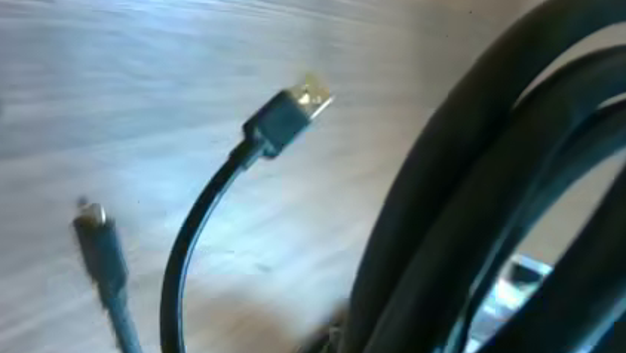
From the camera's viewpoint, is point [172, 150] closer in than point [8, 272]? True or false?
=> False.
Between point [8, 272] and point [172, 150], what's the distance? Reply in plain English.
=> About 0.081 metres apart.
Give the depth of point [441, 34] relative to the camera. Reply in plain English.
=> 0.475 metres from the camera.
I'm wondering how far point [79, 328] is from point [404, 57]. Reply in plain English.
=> About 0.316 metres apart.
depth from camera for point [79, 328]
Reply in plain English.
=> It's 0.230 metres away.
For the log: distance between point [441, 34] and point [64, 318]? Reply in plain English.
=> About 0.402 metres, straight-line.
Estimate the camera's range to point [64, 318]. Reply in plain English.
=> Approximately 0.221 metres.
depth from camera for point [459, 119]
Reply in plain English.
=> Roughly 0.071 metres from the viewpoint.
